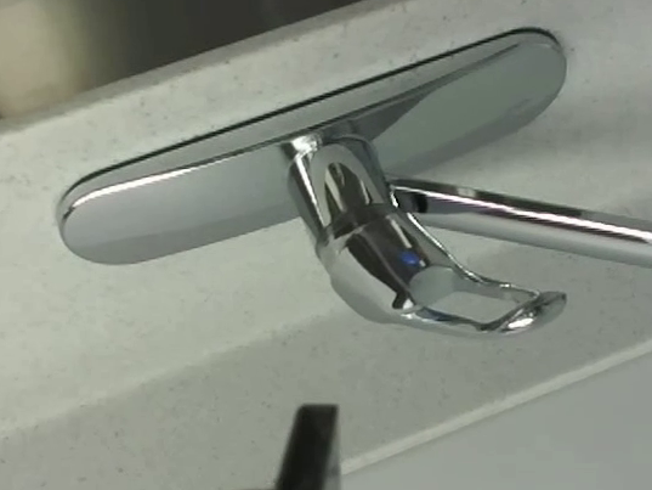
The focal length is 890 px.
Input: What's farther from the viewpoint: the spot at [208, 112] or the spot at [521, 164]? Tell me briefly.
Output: Looks like the spot at [521, 164].
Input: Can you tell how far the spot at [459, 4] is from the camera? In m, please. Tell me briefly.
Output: Roughly 0.41 meters from the viewpoint.
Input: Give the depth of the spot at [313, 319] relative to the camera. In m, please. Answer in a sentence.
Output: It's roughly 0.55 meters from the lens.
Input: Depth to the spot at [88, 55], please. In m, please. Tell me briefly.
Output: Maybe 0.43 meters.
